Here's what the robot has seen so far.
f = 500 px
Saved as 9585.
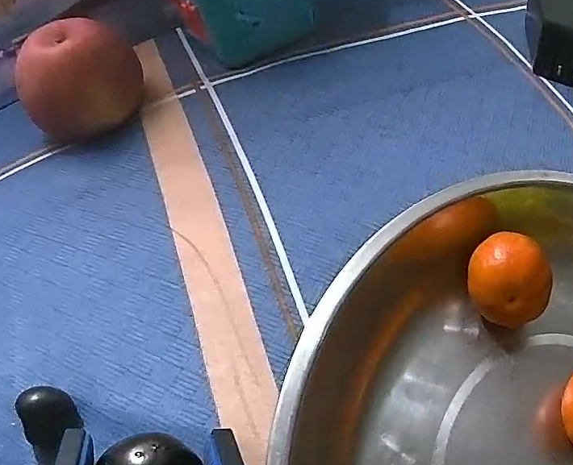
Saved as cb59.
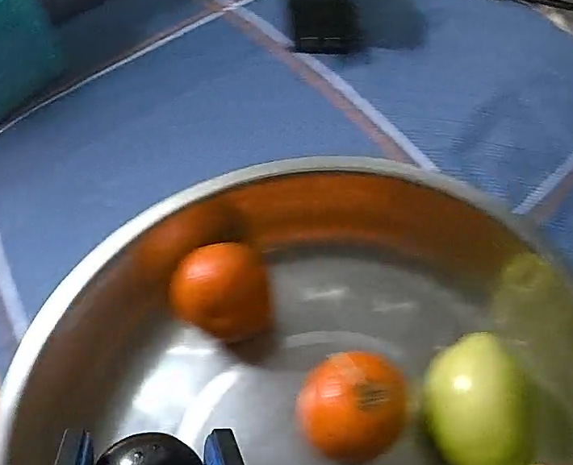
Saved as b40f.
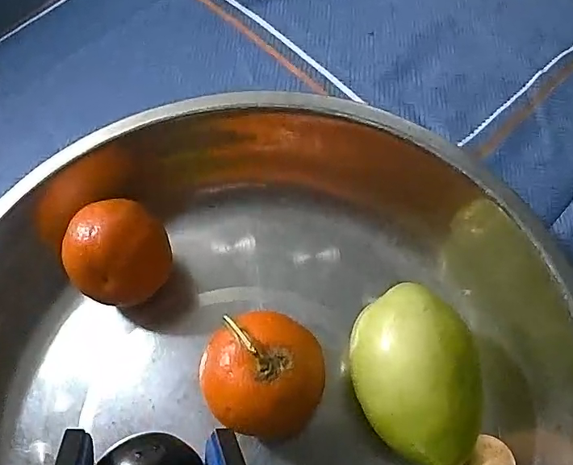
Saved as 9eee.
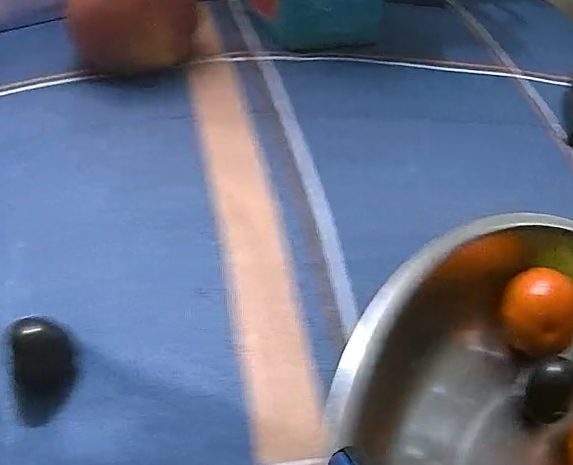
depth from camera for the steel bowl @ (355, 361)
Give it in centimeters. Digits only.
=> 15.0
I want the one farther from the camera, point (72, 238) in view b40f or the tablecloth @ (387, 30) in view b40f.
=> tablecloth @ (387, 30) in view b40f
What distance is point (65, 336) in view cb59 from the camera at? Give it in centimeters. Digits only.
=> 16.5
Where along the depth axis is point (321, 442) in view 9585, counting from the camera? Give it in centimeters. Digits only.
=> 16.0
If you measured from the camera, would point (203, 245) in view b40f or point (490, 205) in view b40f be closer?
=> point (490, 205) in view b40f
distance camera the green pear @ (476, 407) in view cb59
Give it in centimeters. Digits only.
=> 14.2
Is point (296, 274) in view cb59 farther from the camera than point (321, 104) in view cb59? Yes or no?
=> No
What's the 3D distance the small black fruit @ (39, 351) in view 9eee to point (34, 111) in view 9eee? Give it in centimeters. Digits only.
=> 15.3
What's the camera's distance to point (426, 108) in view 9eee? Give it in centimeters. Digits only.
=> 28.4
